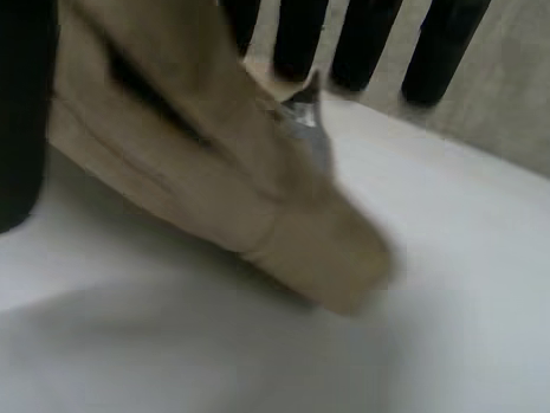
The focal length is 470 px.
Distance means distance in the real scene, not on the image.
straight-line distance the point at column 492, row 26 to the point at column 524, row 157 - 5.9 in
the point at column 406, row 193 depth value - 16.6 in
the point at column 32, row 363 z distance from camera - 8.0 in
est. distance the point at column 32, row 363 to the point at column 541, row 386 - 10.3 in
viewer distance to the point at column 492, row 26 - 21.0 in
